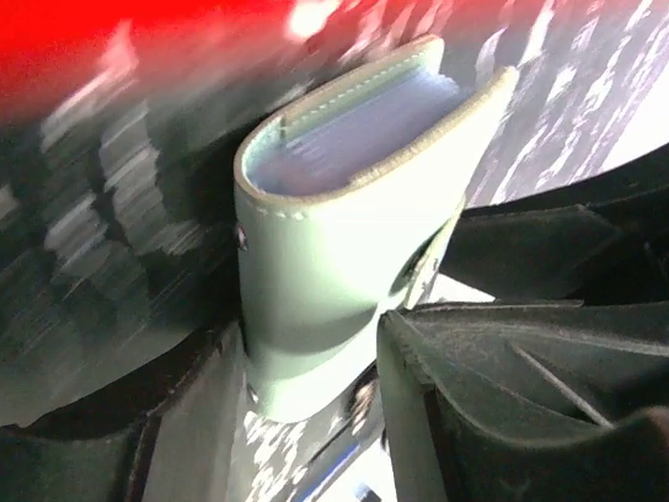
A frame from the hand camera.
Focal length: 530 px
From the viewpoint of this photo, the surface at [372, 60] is 129 millimeters away.
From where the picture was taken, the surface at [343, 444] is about 419 millimeters away.
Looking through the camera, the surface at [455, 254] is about 199 millimeters away.
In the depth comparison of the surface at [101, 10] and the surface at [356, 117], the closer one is the surface at [101, 10].
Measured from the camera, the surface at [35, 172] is 77 millimeters away.
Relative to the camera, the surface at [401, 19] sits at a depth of 129 millimeters.
